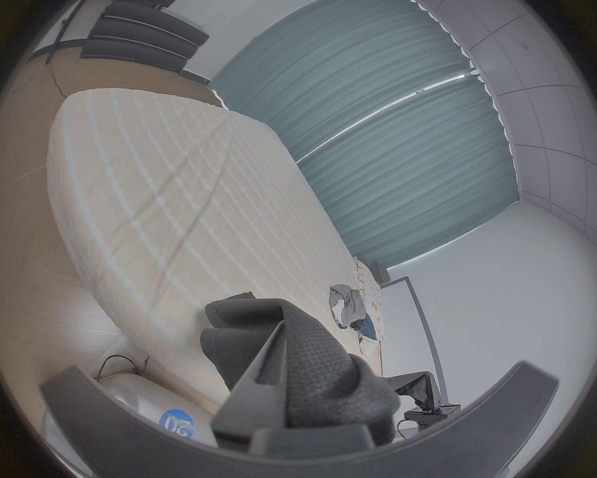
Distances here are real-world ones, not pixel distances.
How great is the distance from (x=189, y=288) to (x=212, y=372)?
0.558 feet

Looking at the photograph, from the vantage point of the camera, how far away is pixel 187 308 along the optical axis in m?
0.25

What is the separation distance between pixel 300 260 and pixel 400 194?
1.48 metres

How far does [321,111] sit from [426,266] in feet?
6.61

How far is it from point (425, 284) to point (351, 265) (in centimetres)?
83.2

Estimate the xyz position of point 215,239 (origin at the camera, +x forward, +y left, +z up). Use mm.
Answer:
(375, 205, -2)

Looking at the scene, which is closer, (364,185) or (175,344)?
(175,344)

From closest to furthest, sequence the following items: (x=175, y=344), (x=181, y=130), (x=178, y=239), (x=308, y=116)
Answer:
1. (x=175, y=344)
2. (x=178, y=239)
3. (x=181, y=130)
4. (x=308, y=116)

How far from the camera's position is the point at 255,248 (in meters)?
0.48

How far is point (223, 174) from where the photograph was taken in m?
0.49

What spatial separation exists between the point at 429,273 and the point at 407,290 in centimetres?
33.4

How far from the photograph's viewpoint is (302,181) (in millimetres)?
1279

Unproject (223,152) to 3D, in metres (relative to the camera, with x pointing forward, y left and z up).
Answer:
(0.535, 0.284, 0.331)

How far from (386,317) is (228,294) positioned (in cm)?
151.6

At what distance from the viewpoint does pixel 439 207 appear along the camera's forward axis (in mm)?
1437

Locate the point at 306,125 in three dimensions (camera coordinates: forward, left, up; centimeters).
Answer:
(145.5, -8.4, 117.6)

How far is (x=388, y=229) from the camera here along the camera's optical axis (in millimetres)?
1723

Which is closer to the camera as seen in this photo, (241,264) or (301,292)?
(241,264)

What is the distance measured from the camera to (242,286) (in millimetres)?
384

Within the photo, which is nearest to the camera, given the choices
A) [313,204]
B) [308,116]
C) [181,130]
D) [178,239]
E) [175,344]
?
[175,344]

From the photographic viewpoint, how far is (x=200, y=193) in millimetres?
382

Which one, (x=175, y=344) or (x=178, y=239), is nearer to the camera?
(x=175, y=344)

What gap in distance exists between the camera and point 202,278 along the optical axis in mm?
304
